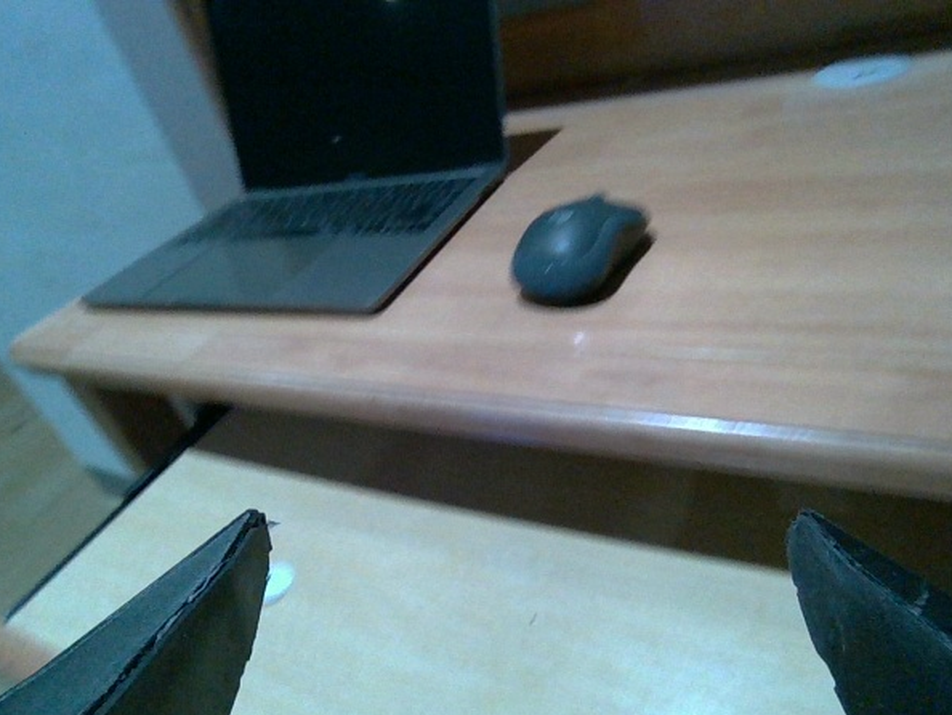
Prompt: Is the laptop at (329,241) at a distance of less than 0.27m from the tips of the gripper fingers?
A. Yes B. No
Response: B.

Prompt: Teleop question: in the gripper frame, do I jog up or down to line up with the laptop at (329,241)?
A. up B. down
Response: B.

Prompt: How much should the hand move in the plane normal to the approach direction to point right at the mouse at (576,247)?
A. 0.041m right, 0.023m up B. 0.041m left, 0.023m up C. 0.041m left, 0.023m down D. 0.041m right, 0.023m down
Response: D.

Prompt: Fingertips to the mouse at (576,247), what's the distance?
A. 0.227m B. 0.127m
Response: A.

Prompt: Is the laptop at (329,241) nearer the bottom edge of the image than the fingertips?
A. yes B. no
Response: B.

